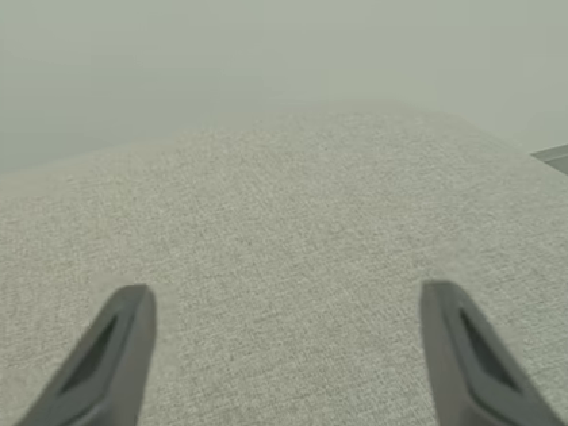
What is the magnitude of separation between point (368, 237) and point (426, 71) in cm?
58.2

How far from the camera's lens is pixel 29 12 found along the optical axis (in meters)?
0.66

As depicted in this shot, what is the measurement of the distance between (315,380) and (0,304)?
0.515 ft

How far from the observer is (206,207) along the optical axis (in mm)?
382

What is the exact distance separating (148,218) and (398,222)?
0.455 ft

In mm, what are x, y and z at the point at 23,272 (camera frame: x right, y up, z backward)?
(-132, -30, -333)

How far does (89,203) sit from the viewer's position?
398mm

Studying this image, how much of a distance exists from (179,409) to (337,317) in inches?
3.22

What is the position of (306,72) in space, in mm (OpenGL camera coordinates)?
(26, 166, -804)

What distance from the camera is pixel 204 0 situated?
72.0 cm

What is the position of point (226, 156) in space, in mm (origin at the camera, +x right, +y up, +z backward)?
(-39, 37, -445)

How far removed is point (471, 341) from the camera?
94mm

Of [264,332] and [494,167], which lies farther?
[494,167]

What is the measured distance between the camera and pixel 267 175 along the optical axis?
0.42 metres

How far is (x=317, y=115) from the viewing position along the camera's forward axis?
0.51 m

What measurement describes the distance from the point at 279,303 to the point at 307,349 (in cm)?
3.2

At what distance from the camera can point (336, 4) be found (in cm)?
78.2

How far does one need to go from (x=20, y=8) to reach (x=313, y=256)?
1.563ft

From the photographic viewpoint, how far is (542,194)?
385 mm
